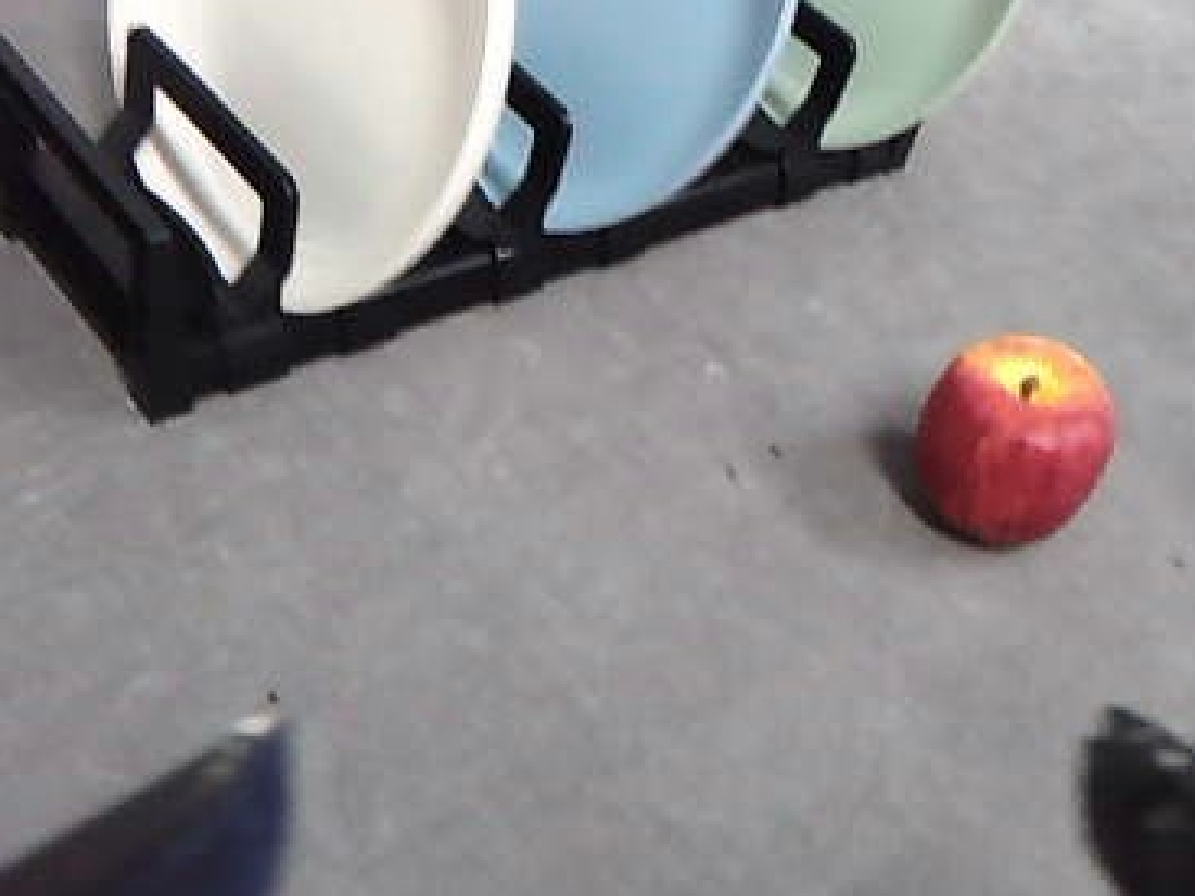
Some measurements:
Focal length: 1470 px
[request] To push the red apple off the farther of the photo's left and right edges, which side of it do I poke, right or left?
[reply] right
[request] Between the plate rack at (190, 333) and the image centre, which has the smaller pixel x-coordinate, the object or the centre?
[reply] the object
[request] To get the plate rack at (190, 333) out of the picture by the shortest sideways route, do I slide it left or right?
[reply] left
